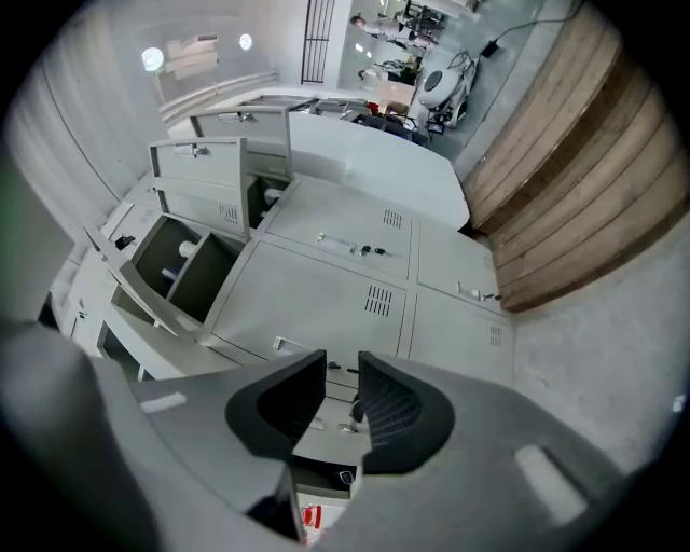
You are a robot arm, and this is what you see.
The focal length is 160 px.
Depth of point column 211, row 368 from the viewer?
a) 1.188 meters b) 0.555 meters c) 0.259 meters d) 0.121 meters
Answer: c) 0.259 meters
So how far away from us is point column 295, row 341 in this picture?
a) 0.182 meters b) 0.318 meters
Answer: b) 0.318 meters
From the camera's point of view, which is nearer: point column 438, row 140 or point column 341, row 359?
a) point column 438, row 140 b) point column 341, row 359
Answer: b) point column 341, row 359
